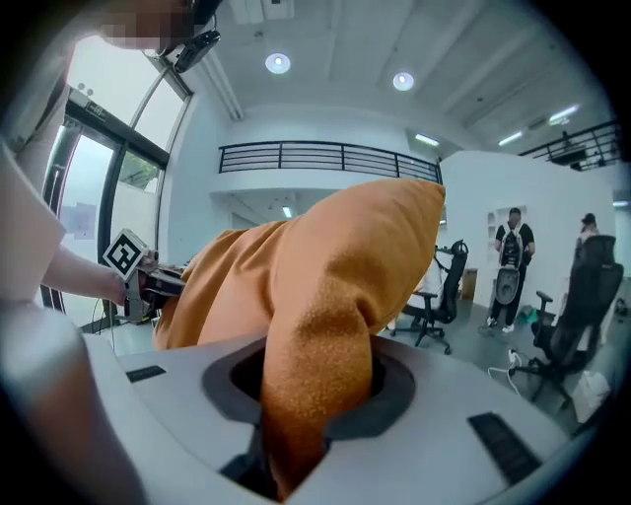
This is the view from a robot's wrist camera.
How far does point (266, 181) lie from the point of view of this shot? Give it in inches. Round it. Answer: 124 inches
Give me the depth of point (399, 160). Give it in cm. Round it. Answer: 343 centimeters
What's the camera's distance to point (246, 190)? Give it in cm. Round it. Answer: 318 centimeters
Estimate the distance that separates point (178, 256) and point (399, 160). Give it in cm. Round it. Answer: 575 centimeters
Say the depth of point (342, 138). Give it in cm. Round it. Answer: 336 centimeters
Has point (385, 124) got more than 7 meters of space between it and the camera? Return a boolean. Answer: false
